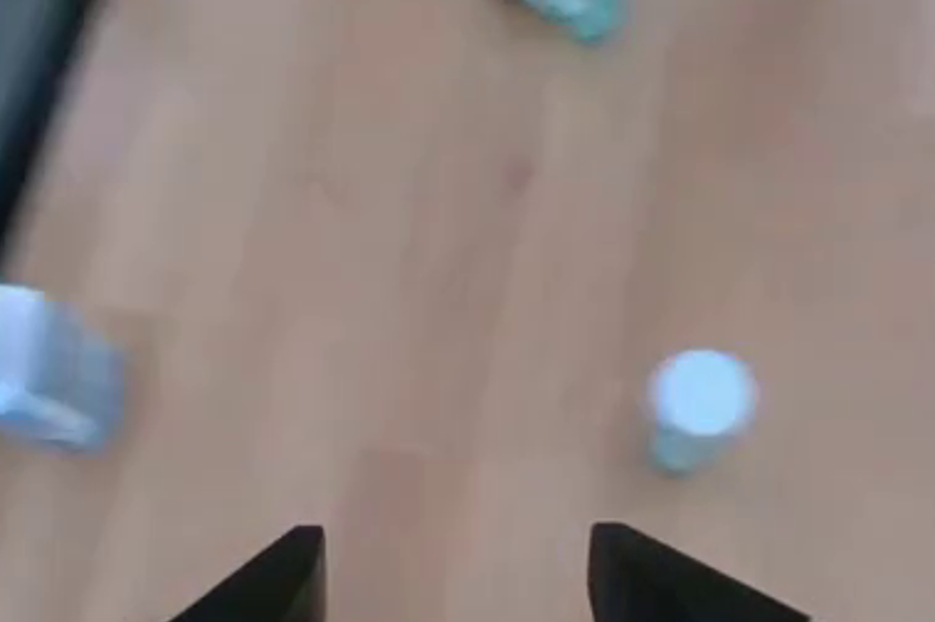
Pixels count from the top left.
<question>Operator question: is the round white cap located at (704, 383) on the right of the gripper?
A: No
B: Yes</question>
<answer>B</answer>
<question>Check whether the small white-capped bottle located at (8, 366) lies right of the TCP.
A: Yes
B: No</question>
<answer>B</answer>
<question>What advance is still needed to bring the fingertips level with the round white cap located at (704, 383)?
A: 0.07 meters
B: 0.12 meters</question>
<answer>B</answer>
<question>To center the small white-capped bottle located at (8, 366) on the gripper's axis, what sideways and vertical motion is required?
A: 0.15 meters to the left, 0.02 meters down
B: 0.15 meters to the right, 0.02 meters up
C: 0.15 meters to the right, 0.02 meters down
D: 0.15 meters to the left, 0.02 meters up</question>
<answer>A</answer>
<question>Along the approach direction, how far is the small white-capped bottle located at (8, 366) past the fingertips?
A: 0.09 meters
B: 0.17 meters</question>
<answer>B</answer>
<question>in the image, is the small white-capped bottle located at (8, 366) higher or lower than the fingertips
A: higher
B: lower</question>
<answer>A</answer>
